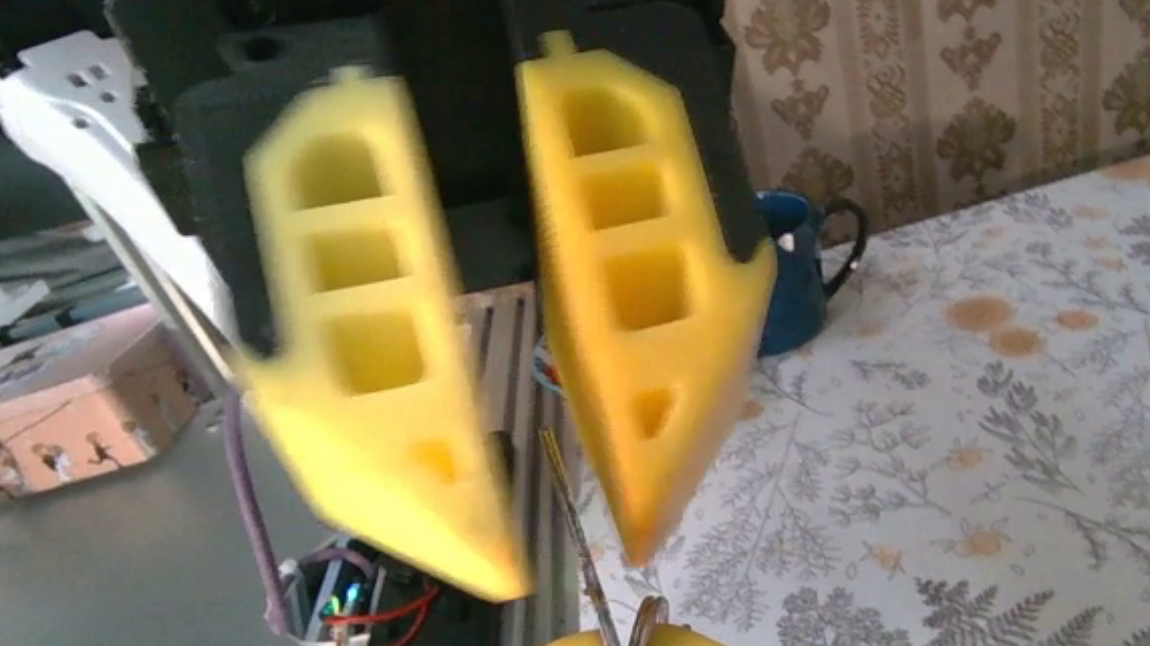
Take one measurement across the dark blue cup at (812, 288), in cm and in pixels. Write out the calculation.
Actual span ≈ 8.8 cm
Edges: (812, 204), (812, 337)
Span in pixels = 337 - 204 = 133 px
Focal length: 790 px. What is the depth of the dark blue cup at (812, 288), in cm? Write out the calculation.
Depth = focal length · actual span / span in pixels = 790 · 8.8 / 133 = 52.3 cm
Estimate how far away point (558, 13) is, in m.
0.107
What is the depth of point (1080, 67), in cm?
64.6
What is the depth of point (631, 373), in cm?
9.2
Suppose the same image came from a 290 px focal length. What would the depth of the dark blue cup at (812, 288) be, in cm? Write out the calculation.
Depth = focal length · actual span / span in pixels = 290 · 8.8 / 133 = 19.2 cm
